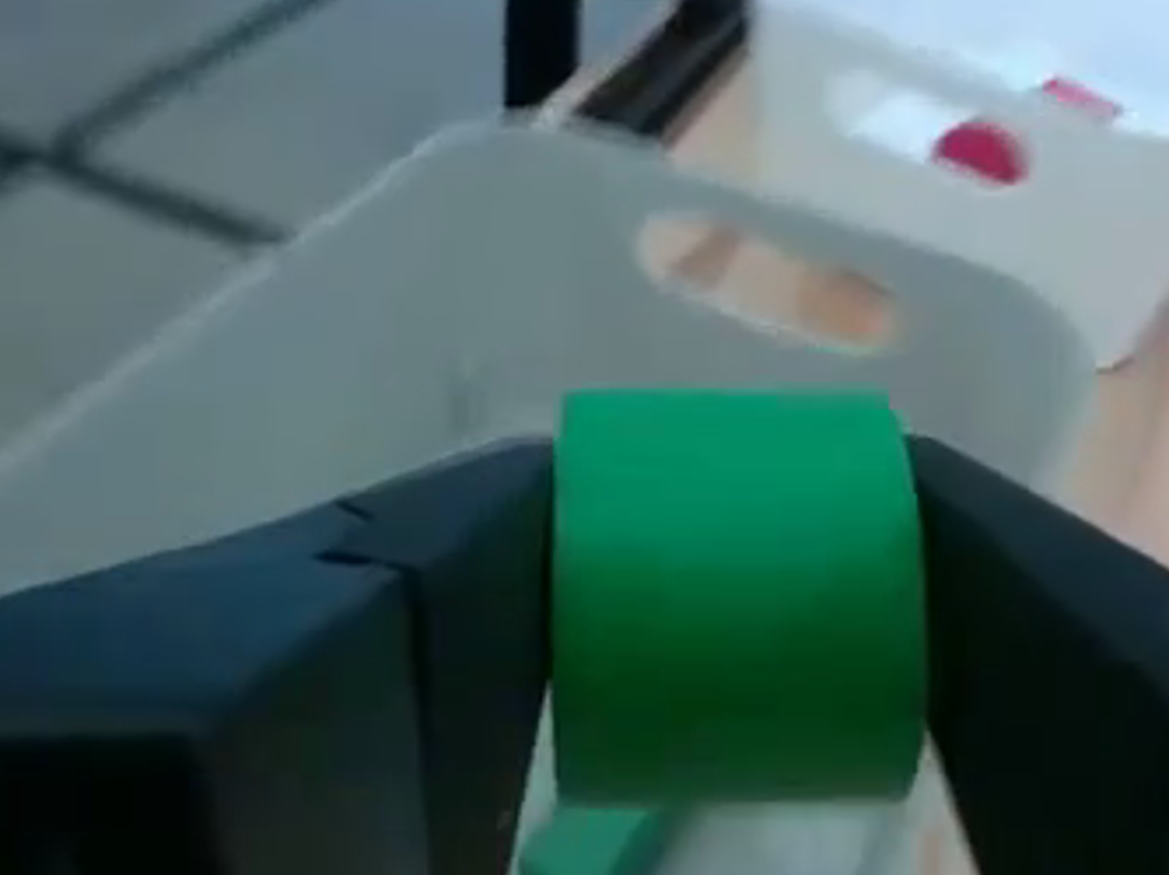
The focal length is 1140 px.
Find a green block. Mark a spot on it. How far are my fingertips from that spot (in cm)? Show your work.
Where the fingertips would meet: at (725, 492), depth: about 11.0 cm
Green block: at (733, 572), depth: about 9.0 cm
Forward = object depth - fingertip depth = 9.0 - 11.0 = -2.0 cm
Right of the fingertips: about -0.1 cm
Down from the fingertips: about 0.3 cm
Straight-line distance = sqrt(forward^2 + right^2 + down^2) = sqrt((-2.0)^2 + (-0.1)^2 + 0.3^2) = 2.0 cm
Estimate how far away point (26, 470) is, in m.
0.169
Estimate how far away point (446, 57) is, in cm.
213.6
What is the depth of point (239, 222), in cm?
170.8
